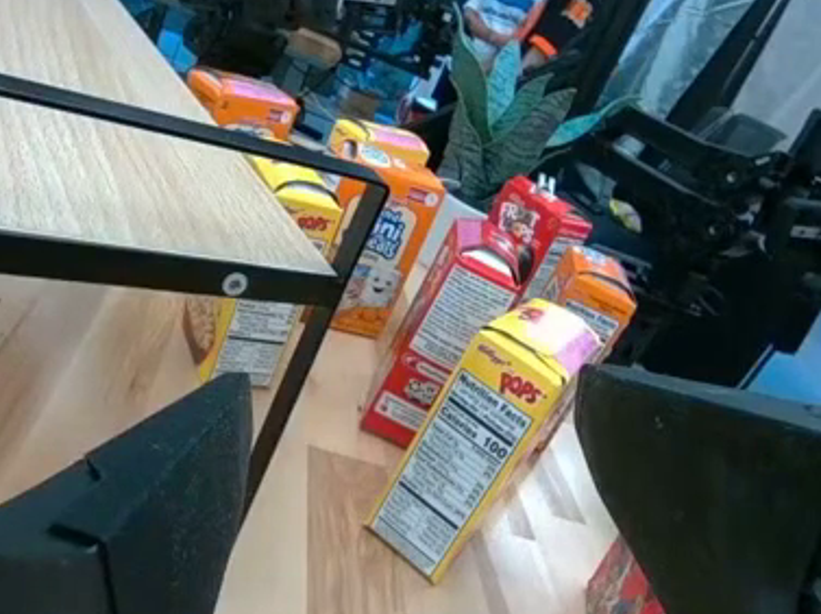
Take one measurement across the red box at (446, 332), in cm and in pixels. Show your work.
Physical size ≈ 13.4 cm
Edges: (390, 440), (500, 231)
Size in pixels = √((500 - 390)² + (440 - 231)²) = 236 px
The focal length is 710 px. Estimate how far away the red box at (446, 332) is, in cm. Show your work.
Depth = focal length · physical size / size in pixels = 710 · 13.4 / 236 = 40.3 cm
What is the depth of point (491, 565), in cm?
37.2
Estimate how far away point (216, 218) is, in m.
0.22
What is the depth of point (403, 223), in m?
0.46
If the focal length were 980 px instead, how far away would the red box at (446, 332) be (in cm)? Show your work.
Depth = focal length · physical size / size in pixels = 980 · 13.4 / 236 = 55.6 cm
